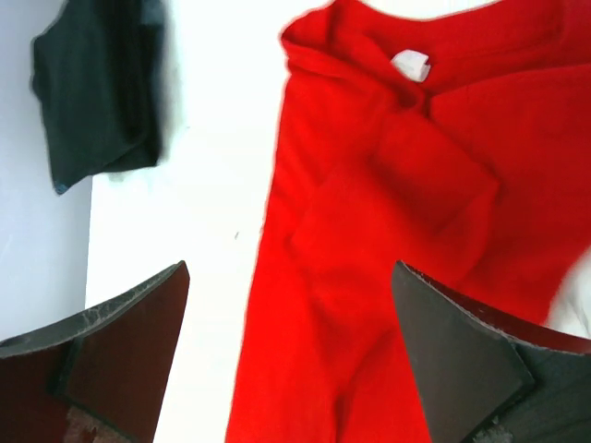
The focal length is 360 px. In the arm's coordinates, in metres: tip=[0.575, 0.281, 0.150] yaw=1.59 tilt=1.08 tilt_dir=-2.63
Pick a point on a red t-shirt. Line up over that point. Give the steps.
Red t-shirt: pixel (452, 174)
Where the gripper would land: (398, 257)
Gap right in the picture ≈ 0.034 m
Gap up in the picture ≈ 0.048 m
Picture right, in the arm's axes = (cos(yaw), sin(yaw)) = (cos(1.59), sin(1.59)) = (-0.019, 1.000)
Picture up, in the arm's axes = (-sin(yaw), cos(yaw)) = (-1.000, -0.019)
Move = gap right · picture right + gap up · picture up = 0.034 · (-0.019, 1.000) + 0.048 · (-1.000, -0.019) = (-0.049, 0.033) m
Target = tip + move = (0.575, 0.281) + (-0.049, 0.033) = (0.526, 0.314) m
Distance to move = √((-0.049)² + 0.033²) = 0.059 m
Lined up before moving (within 0.02 m)? 0.059 ≥ 0.02, so no
